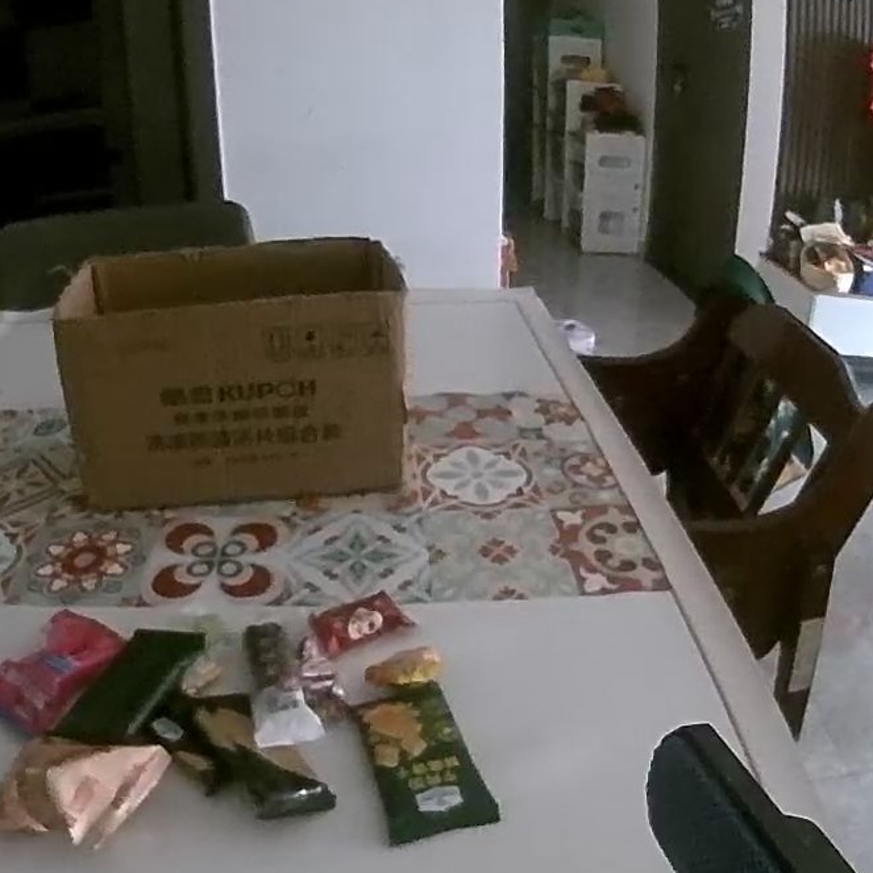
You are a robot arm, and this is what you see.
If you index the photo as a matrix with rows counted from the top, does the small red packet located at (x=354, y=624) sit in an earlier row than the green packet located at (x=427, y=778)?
Yes.
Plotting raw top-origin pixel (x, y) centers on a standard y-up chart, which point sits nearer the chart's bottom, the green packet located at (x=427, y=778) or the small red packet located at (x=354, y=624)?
The small red packet.
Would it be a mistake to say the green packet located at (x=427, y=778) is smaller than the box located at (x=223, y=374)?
No.
